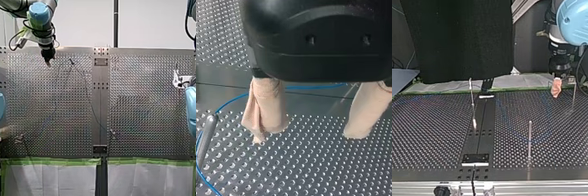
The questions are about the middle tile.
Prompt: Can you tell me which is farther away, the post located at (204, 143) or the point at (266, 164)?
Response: the point at (266, 164)

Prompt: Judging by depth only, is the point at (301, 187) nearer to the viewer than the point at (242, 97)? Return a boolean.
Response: true

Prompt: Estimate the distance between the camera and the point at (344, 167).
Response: approx. 51.4cm

